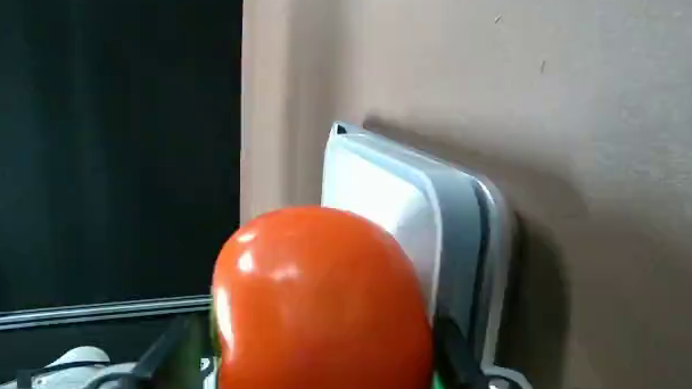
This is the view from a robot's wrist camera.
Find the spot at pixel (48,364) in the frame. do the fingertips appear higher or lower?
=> higher
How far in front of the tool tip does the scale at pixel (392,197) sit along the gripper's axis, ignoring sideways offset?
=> around 2.4 cm
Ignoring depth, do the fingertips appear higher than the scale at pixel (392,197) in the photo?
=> no
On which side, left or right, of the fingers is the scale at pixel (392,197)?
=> right
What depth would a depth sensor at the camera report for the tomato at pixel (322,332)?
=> around 11.5 cm
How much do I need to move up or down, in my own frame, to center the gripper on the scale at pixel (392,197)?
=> up 4.1 cm
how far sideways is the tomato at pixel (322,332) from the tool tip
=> right 0.4 cm
